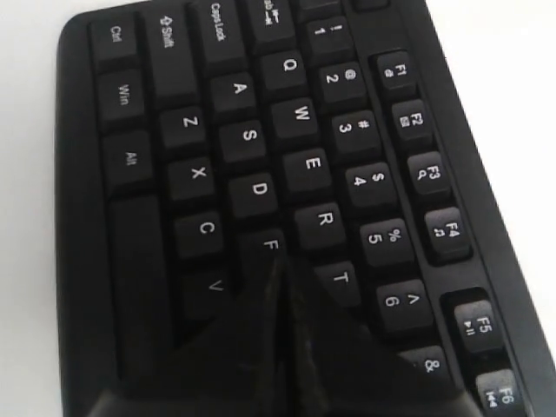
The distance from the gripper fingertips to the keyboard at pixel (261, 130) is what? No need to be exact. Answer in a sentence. The straight-line distance between the gripper tips and the keyboard is 6 cm.
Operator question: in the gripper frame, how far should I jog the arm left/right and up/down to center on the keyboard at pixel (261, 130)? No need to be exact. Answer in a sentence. The in-plane displacement from the gripper axis to the keyboard at pixel (261, 130) amounts to 1 cm left and 4 cm up.
